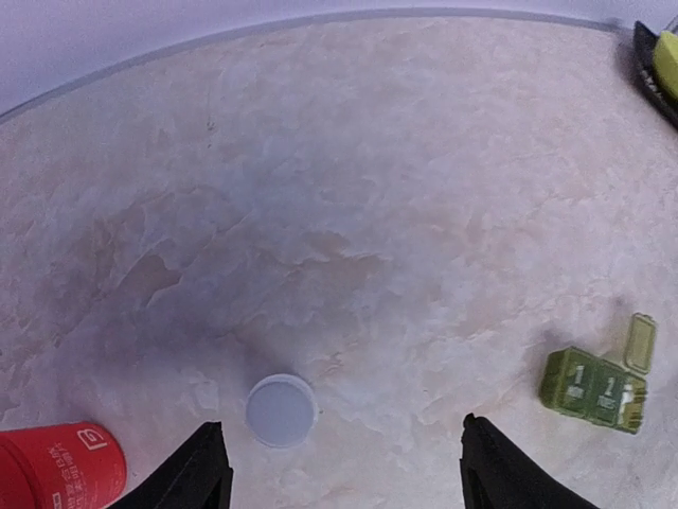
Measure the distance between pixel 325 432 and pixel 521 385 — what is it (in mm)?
124

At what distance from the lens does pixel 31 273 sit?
0.658 ft

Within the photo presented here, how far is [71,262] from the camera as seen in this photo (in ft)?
0.68

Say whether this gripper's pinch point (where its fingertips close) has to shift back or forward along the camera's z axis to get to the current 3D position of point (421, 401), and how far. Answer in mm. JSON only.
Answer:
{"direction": "forward", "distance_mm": 106}

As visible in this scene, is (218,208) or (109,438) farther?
(218,208)

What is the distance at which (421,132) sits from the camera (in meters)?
0.26

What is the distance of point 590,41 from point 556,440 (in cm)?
44.1

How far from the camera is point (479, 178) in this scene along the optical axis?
24.9 centimetres

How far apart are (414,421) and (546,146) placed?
0.768 feet

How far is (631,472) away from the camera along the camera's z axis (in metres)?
0.19

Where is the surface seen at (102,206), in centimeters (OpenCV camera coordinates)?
(-16.3, -3.3, 22.0)

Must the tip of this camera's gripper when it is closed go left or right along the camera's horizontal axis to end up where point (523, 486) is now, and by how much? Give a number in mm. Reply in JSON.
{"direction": "right", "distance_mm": 35}

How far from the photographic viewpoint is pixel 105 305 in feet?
0.66

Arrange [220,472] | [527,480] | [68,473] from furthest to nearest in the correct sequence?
[68,473], [220,472], [527,480]

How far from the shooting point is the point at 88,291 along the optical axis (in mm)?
202

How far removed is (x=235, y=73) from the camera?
263 mm

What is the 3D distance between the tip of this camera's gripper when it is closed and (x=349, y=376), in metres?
0.11

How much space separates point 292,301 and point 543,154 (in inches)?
8.89

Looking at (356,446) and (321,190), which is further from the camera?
(321,190)

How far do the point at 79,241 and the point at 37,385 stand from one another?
0.337ft

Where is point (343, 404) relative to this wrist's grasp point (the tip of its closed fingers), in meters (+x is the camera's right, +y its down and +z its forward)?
(0.001, 0.032, 0.102)

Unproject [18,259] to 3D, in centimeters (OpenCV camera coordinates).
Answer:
(-23.5, 0.3, 20.2)

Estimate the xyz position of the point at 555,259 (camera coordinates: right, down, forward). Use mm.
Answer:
(153, 3, 236)

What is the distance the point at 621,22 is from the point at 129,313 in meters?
0.71

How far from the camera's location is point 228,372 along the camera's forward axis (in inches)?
7.74

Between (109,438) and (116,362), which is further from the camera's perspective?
(116,362)

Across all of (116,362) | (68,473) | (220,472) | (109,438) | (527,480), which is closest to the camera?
(527,480)
